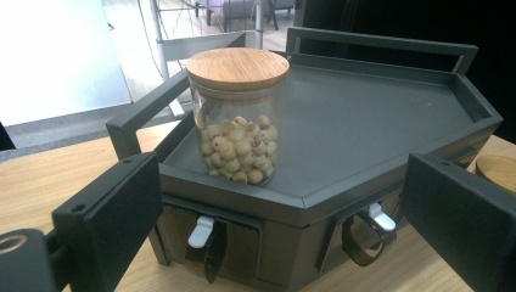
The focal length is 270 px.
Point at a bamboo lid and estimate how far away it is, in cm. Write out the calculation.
Location: (230, 69)
Endpoints: (186, 69), (287, 69)
Size in the image = 287 − 186 = 101 px
True size ≈ 6.0 cm
Distance = focal length × true size ÷ size in the image = 270 × 6.0 ÷ 101 = 16.0 cm
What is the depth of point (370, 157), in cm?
22.3
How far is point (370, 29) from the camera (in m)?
1.244
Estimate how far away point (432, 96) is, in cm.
31.9
